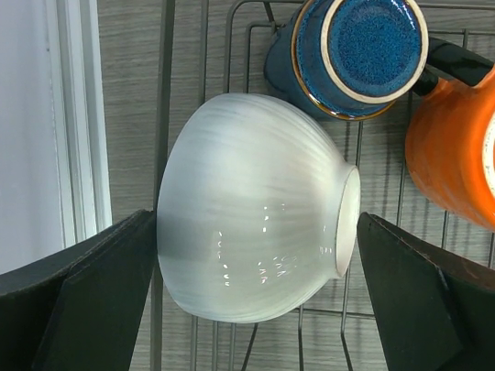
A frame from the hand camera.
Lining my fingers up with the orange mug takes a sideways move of 9 cm to the right.
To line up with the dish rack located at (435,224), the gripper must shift right.
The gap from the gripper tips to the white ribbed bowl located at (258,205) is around 1 cm.
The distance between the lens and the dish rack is 25 cm.
